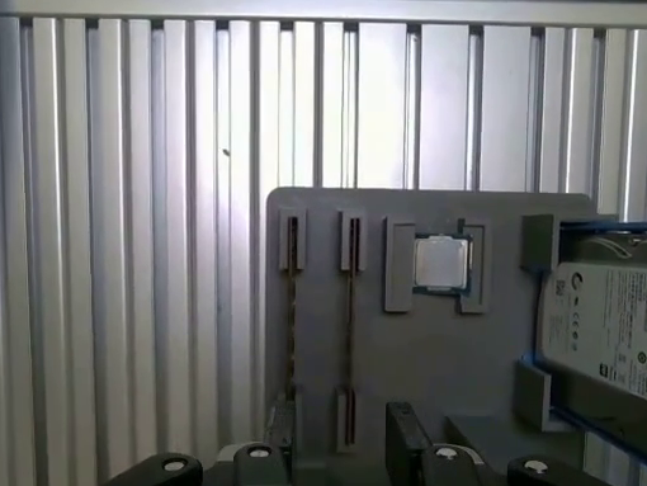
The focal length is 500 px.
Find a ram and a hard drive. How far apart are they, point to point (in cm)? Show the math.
Ram: pixel (352, 331), depth ≈ 31.3 cm
Hard drive: pixel (615, 331), depth ≈ 24.1 cm
Gap in the image plane ≈ 12.2 cm
Depth gap = 31.3 − 24.1 = 7.2 cm
Straight-line distance = √(gap in the image plane² + depth gap²) = √(12.2² + 7.2²) = 14.2 cm
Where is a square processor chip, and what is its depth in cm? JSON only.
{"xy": [443, 262], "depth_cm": 30.6}
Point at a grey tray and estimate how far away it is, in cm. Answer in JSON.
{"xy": [470, 390], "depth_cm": 32.1}
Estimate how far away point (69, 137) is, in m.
0.31
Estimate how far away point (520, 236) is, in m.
0.31
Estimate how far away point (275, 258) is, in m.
0.31
